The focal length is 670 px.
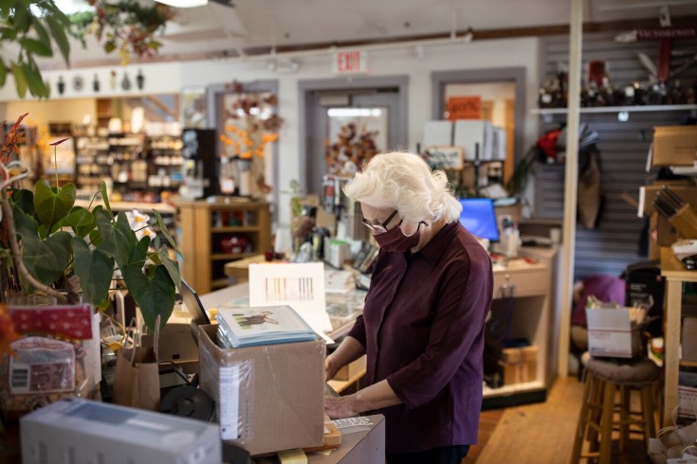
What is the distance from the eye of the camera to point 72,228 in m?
1.71

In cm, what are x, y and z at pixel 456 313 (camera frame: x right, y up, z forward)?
(33, -25, 203)

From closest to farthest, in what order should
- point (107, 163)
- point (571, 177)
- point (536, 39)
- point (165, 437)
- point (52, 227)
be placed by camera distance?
point (165, 437), point (52, 227), point (571, 177), point (536, 39), point (107, 163)

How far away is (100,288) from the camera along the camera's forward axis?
145 cm

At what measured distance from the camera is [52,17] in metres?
1.13

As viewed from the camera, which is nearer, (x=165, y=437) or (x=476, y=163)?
(x=165, y=437)

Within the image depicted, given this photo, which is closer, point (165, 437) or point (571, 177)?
point (165, 437)

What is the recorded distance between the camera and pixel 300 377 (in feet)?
4.85

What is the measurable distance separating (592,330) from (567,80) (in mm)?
3417

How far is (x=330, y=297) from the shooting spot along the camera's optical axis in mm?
3710

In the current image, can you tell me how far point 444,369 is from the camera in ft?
6.64

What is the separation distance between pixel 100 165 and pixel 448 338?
11.4 meters

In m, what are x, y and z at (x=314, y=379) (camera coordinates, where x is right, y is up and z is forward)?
(-0.08, -0.33, 1.50)

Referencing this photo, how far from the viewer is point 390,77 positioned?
25.4 ft

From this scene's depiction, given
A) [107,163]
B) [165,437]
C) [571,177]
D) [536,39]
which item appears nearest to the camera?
[165,437]

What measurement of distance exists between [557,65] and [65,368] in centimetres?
639

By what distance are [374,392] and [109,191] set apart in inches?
404

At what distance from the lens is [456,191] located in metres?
5.74

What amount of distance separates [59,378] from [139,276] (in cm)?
29

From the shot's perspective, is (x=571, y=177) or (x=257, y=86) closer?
(x=571, y=177)

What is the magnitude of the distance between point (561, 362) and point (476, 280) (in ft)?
12.9

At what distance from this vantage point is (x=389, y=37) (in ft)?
25.3

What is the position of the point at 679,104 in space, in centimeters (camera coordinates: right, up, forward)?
(291, 112, 592)
